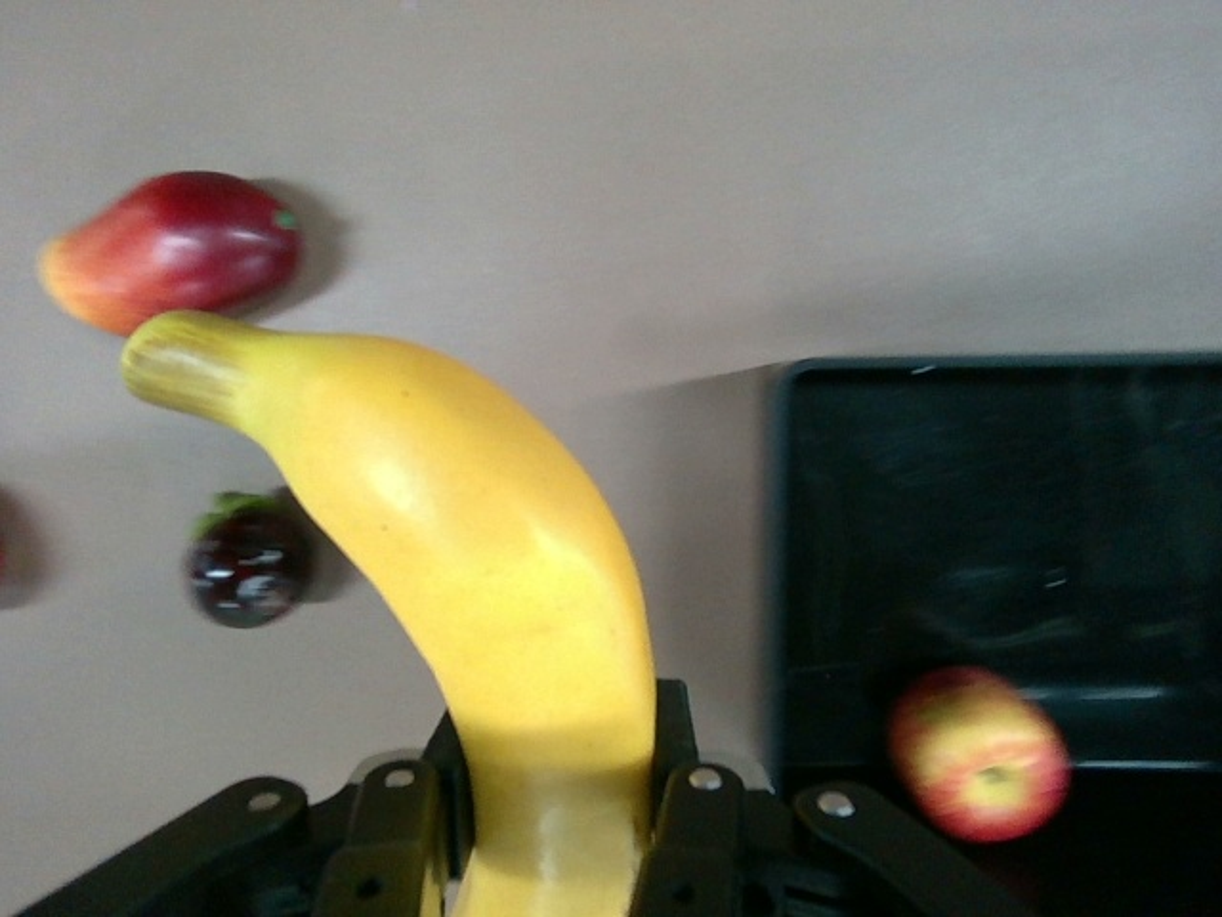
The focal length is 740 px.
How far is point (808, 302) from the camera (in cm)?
35.7
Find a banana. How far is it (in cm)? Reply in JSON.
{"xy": [480, 572], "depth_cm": 11.9}
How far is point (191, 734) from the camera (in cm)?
43.2
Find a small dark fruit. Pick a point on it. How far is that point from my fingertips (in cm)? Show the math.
Where the fingertips would meet: at (570, 746), depth ≈ 16.4 cm
Small dark fruit: at (245, 560), depth ≈ 35.2 cm
Ahead = object depth - fingertip depth = 35.2 - 16.4 = 18.8 cm
Right of the fingertips ≈ -16.8 cm
Down from the fingertips ≈ -1.7 cm
Distance = √(ahead² + right² + down²) = √(18.8² + (-16.8)² + (-1.7)²) = 25.3 cm
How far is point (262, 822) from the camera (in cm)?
10.4
